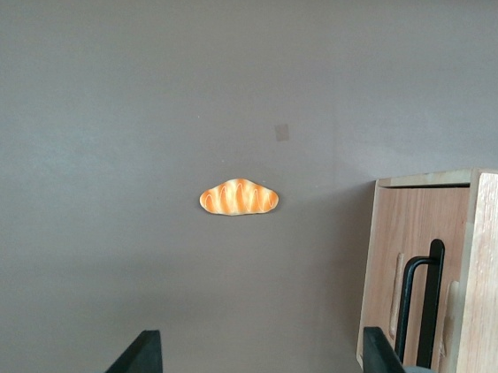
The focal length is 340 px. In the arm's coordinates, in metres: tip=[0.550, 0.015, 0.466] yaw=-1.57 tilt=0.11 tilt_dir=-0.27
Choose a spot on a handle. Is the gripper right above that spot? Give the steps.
Handle: pixel (423, 300)
Where the gripper would land: (270, 221)
Gap right in the picture ≈ 0.183 m
Gap up in the picture ≈ -0.074 m
Picture right, in the arm's axes = (cos(yaw), sin(yaw)) = (cos(-1.57), sin(-1.57)) = (0.001, -1.000)
Picture up, in the arm's axes = (-sin(yaw), cos(yaw)) = (1.000, 0.001)
Move = gap right × picture right + gap up × picture up = 0.183 × (0.001, -1.000) + (-0.074) × (1.000, 0.001) = (-0.074, -0.183) m
Target = tip + move = (0.550, 0.015) + (-0.074, -0.183) = (0.476, -0.168) m
Distance to move = √((-0.074)² + (-0.183)²) = 0.197 m
Lined up (within 0.02 m)? 0.197 ≥ 0.02, so no
